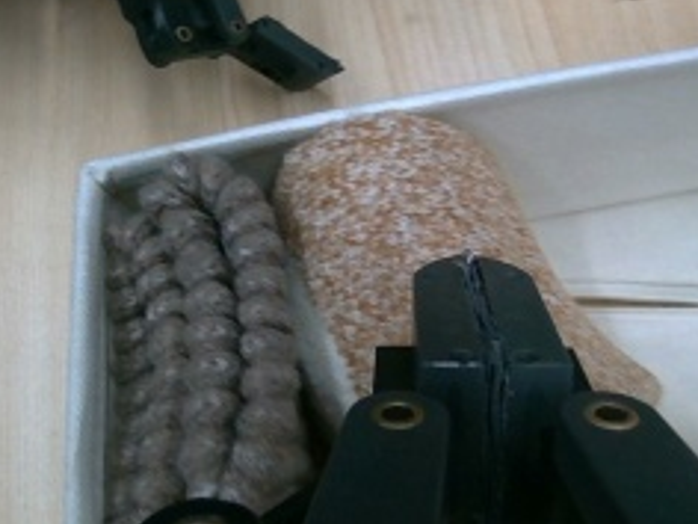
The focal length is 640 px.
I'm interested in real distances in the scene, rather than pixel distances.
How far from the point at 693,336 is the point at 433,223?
0.14 m

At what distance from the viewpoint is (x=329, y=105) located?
0.27 metres

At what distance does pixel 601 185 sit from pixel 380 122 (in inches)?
4.00

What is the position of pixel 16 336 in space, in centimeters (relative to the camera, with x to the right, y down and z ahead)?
(-12.3, 2.8, 25.1)

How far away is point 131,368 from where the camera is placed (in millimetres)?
147

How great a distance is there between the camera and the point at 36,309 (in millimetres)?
253

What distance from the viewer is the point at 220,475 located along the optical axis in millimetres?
115

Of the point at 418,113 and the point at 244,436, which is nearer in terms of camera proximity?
the point at 244,436

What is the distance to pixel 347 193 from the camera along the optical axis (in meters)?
0.15

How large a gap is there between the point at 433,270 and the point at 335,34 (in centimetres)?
19.1

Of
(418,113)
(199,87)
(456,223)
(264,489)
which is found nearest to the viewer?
(264,489)

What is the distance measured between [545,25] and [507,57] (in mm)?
24

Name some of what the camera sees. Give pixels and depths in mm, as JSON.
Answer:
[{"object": "bumpy brown roll", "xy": [193, 344], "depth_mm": 138}, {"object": "speckled orange roll", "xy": [409, 217], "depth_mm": 141}]

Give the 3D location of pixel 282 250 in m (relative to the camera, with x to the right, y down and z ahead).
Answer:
(-0.014, -0.003, 0.146)

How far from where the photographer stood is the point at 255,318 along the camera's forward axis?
0.447 feet

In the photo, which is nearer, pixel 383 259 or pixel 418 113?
pixel 383 259

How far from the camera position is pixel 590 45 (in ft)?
0.88

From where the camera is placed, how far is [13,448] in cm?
23.8
